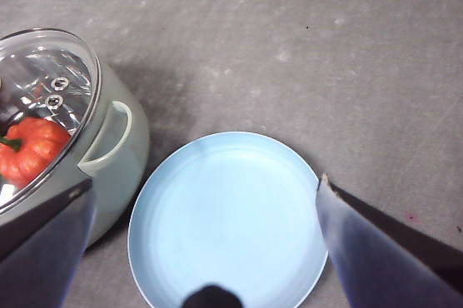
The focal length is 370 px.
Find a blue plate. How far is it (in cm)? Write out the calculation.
Position in the image: (225, 217)
Opposite edges: (227, 132), (227, 290)
Span in the image = 290 - 132 = 158 px
Actual span ≈ 15.7 cm
Depth = focal length × actual span / span in the image = 370 × 15.7 / 158 = 36.8 cm
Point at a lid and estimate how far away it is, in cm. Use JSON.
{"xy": [47, 67], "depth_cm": 44.9}
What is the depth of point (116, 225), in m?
0.419
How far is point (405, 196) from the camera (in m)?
0.348
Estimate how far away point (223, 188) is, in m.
0.403
